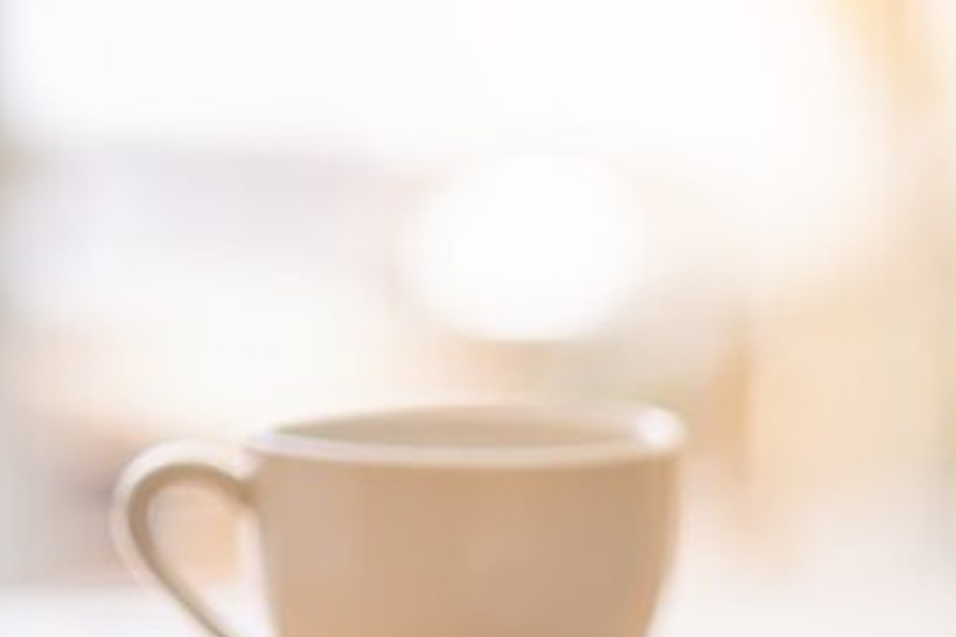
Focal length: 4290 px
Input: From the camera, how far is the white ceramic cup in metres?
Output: 0.936 m from the camera.
